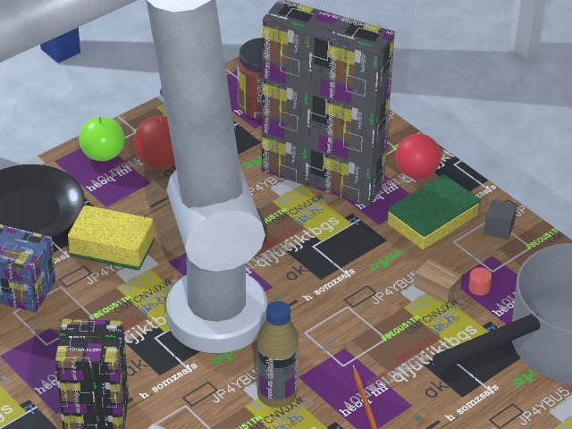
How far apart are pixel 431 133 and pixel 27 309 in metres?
1.456

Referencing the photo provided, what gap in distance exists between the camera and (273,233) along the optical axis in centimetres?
242.4

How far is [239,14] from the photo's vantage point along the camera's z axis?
386.9cm

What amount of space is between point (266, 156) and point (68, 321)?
1.685 ft

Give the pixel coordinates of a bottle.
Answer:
(277,357)

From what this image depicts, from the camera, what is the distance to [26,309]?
230.3cm

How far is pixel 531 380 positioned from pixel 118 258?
58.8 centimetres

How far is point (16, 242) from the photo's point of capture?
228.4cm

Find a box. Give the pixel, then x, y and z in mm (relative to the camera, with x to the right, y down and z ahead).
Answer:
[92, 374], at (-234, 193, 2064)

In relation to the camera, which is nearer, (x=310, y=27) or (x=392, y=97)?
(x=310, y=27)

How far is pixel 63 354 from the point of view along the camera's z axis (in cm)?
205.8

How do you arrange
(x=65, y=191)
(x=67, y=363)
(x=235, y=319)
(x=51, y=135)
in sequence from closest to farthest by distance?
(x=67, y=363) → (x=235, y=319) → (x=65, y=191) → (x=51, y=135)

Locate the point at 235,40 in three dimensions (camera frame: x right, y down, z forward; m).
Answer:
(-0.112, -0.387, 3.797)

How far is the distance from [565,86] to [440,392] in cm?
162.3

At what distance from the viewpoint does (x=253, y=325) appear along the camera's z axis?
2.246 meters

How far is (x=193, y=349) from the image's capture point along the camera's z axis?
2256 mm

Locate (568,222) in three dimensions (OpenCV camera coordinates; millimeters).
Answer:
(559, 15, 3374)

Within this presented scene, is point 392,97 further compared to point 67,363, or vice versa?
point 392,97

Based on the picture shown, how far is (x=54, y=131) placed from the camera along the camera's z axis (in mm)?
3556
